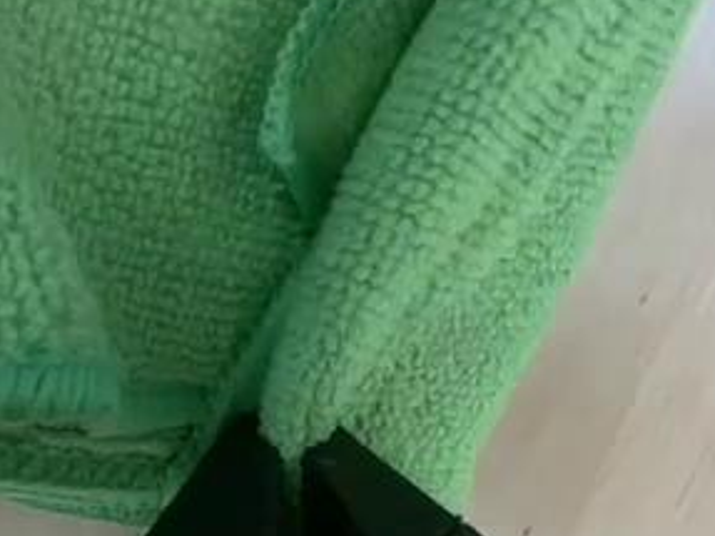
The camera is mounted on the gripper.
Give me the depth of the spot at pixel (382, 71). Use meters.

0.118 m

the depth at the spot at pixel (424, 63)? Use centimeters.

11.3 cm

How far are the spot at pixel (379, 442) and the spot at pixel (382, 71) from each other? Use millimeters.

52 mm

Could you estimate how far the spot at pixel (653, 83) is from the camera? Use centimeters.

13.1 cm

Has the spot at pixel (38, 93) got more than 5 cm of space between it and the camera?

yes

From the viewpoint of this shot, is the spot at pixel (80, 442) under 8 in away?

yes

